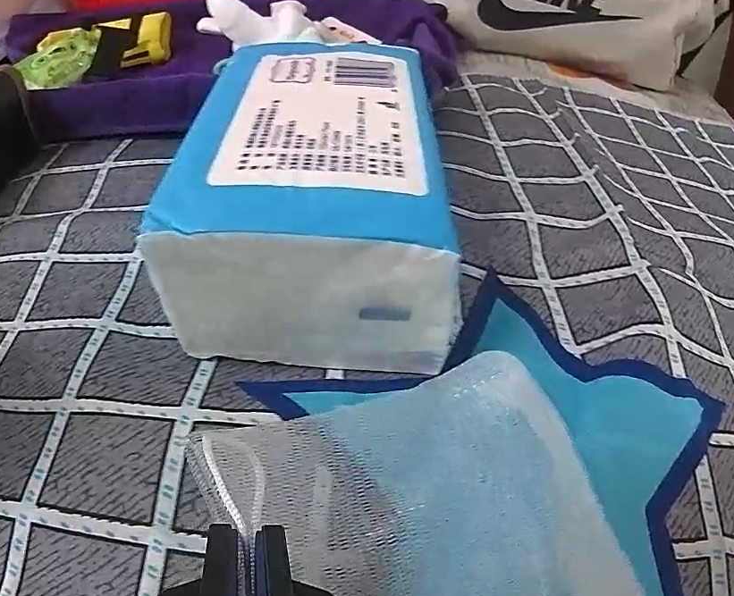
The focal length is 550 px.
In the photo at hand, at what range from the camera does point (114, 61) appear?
1.110 ft

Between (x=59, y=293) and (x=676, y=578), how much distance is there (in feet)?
0.80

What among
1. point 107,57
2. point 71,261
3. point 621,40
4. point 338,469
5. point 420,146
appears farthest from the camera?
point 621,40

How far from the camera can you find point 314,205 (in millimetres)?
148

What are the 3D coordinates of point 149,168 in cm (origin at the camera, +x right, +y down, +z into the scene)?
(-10.9, -7.1, 26.7)

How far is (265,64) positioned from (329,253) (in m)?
0.12

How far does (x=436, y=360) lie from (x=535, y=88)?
0.28 m

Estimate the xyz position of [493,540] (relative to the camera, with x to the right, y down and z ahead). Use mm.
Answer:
(36, 62, 134)

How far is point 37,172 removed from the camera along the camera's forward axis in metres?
0.27

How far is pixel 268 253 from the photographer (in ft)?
0.48

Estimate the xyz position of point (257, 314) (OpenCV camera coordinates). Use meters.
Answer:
(-0.033, 0.005, 0.162)

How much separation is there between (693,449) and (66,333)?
227 millimetres

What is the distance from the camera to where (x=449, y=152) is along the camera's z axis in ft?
0.94

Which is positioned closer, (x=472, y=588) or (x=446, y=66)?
(x=472, y=588)

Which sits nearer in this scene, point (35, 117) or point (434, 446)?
point (434, 446)

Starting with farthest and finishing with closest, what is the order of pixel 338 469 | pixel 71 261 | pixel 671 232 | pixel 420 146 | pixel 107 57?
pixel 107 57 > pixel 671 232 > pixel 71 261 > pixel 420 146 > pixel 338 469

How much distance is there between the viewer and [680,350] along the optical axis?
7.30 inches

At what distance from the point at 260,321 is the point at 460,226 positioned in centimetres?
11.1

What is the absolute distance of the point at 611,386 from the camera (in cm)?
17.3

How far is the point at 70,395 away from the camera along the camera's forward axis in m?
0.16

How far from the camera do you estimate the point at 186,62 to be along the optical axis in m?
0.37

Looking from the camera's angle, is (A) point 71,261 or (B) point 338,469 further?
(A) point 71,261

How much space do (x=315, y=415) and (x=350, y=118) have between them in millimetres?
102
